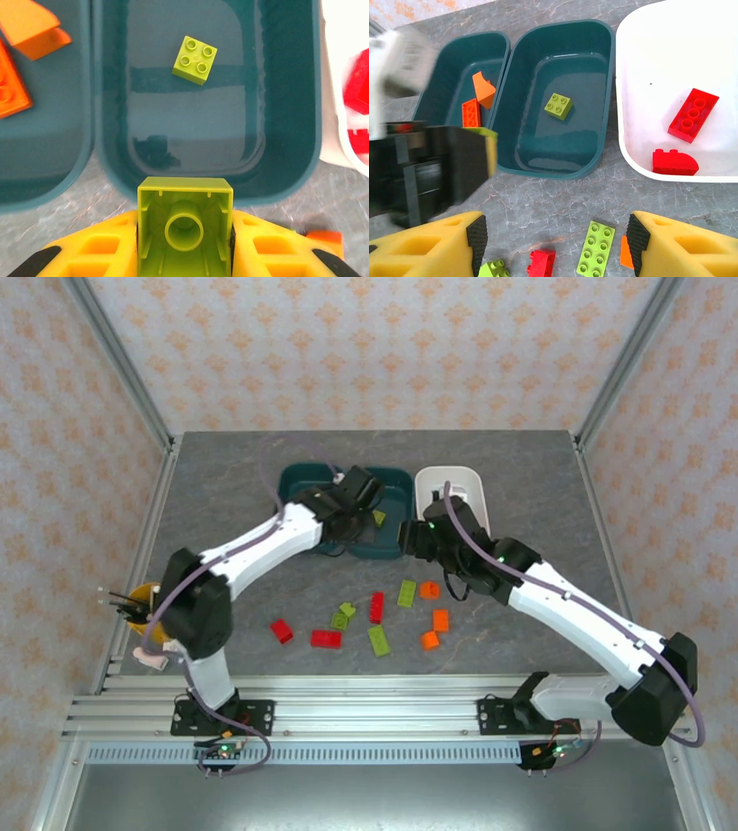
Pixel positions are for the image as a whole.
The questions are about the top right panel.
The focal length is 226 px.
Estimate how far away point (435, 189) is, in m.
0.14
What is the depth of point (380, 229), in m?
0.41
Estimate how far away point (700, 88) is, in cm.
31.0
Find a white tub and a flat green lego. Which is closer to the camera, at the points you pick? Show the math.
White tub: at (657, 69), depth ≈ 34.0 cm
Flat green lego: at (595, 248), depth ≈ 27.4 cm
Comparison: 27.4 < 34.0
Answer: flat green lego
